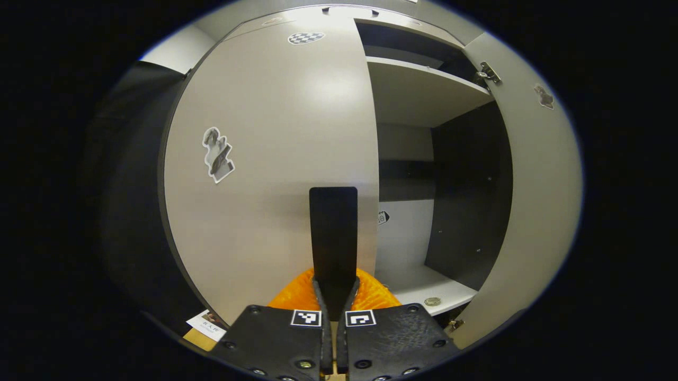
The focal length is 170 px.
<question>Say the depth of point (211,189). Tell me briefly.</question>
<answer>The camera is 14.2 centimeters from point (211,189).</answer>
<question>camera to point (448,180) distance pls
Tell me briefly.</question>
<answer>Roughly 36.0 centimeters.</answer>
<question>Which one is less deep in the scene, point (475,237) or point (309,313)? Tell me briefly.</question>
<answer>Looks like point (309,313).</answer>
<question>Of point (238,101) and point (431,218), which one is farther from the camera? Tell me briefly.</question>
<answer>Probably point (431,218).</answer>
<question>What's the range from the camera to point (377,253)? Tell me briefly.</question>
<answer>I'd say 45.6 centimeters.</answer>
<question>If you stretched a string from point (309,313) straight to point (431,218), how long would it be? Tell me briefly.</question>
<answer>roughly 48.3 centimeters</answer>
